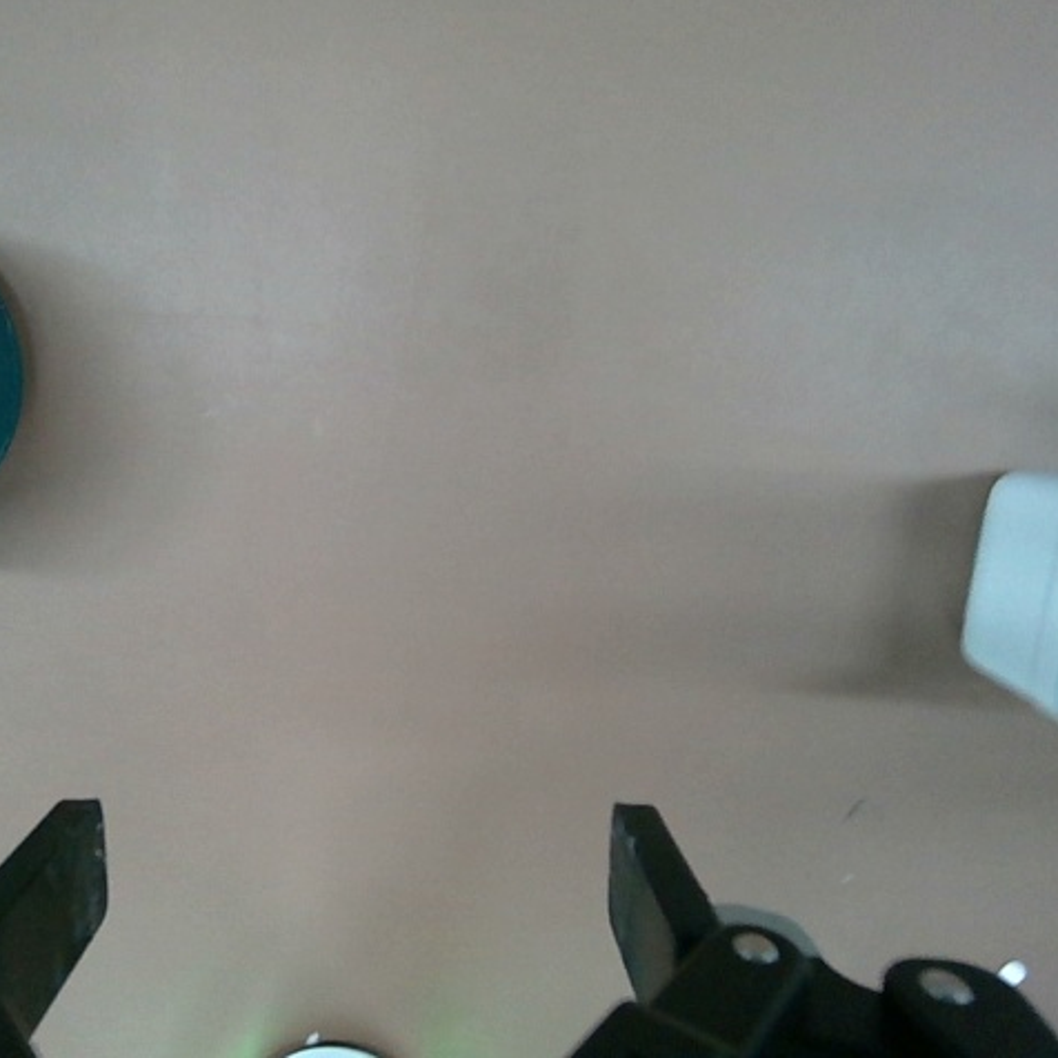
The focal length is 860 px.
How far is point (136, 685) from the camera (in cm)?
67.4
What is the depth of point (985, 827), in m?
0.644
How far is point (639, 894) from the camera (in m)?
0.132
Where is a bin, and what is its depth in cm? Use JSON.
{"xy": [1030, 581], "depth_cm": 54.1}
